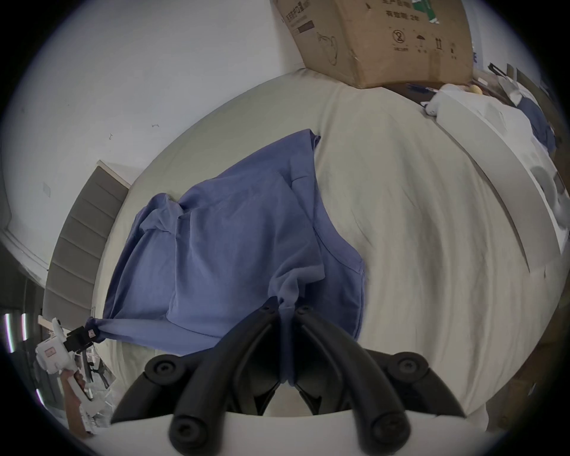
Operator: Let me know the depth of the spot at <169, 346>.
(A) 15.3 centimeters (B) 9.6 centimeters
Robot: A
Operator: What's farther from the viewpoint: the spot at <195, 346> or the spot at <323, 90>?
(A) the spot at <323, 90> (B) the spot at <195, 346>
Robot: A
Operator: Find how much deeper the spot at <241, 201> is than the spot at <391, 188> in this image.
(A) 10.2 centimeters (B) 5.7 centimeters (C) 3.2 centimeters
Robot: B
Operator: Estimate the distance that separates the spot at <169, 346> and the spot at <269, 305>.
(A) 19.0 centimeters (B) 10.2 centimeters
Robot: A
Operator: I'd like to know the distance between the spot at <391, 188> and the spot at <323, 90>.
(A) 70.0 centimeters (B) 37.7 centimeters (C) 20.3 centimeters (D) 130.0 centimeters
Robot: B
